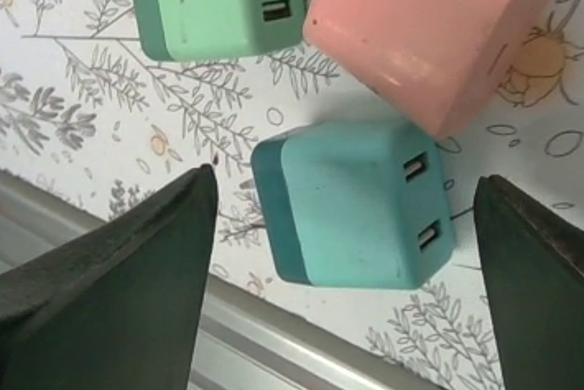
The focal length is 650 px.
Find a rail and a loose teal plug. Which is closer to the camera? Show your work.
Rail: pixel (316, 364), depth: about 21.9 cm
Loose teal plug: pixel (357, 208), depth: about 15.8 cm
Depths: 15.8 < 21.9
Closer to the camera: loose teal plug
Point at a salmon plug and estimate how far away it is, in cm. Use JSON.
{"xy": [428, 7], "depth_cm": 13.2}
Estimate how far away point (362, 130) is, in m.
0.160
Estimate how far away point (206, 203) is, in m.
0.140
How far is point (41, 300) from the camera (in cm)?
7.4
